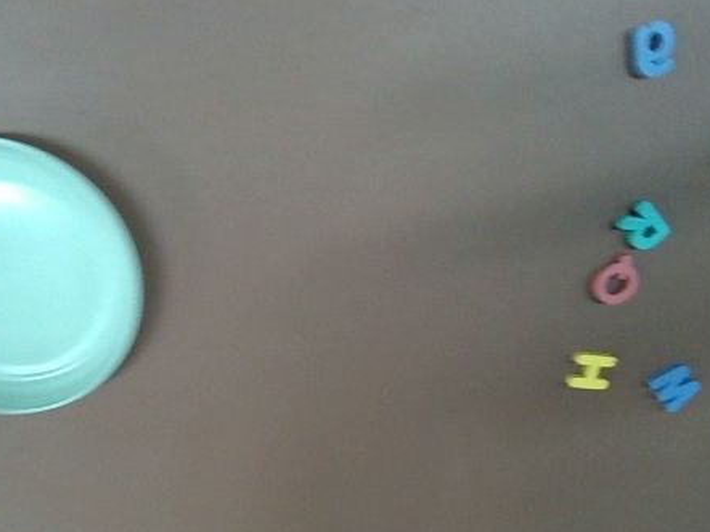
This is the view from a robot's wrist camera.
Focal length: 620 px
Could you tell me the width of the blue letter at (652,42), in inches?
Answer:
1.1in
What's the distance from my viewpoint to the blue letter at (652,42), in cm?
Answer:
41.5cm
